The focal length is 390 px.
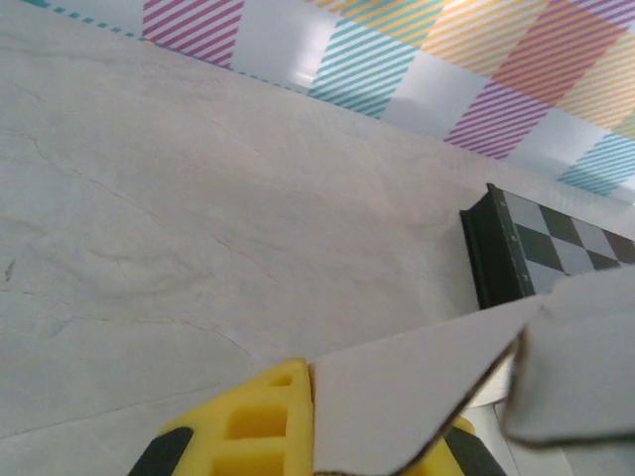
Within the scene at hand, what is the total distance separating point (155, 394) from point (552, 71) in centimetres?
46.6

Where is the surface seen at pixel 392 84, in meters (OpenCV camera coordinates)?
(0.086, -0.166, 0.417)

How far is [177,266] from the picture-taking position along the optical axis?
0.789 feet

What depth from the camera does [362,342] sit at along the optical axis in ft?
0.841

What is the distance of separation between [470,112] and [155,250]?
374 millimetres

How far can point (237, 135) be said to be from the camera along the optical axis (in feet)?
1.091

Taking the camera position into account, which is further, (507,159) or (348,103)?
(507,159)

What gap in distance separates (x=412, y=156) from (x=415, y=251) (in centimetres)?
13.2

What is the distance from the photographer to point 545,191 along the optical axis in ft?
1.560

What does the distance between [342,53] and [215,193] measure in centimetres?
21.4

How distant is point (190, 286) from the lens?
236mm

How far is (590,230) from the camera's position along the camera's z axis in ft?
1.223

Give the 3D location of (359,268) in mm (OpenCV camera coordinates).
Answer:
(36, 22, 294)

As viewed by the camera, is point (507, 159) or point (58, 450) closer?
point (58, 450)

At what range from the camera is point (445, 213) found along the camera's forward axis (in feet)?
1.226

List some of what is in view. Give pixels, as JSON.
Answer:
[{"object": "card", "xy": [397, 392]}]

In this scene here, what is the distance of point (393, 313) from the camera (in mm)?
279

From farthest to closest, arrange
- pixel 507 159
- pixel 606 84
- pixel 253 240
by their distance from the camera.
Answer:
pixel 507 159, pixel 606 84, pixel 253 240
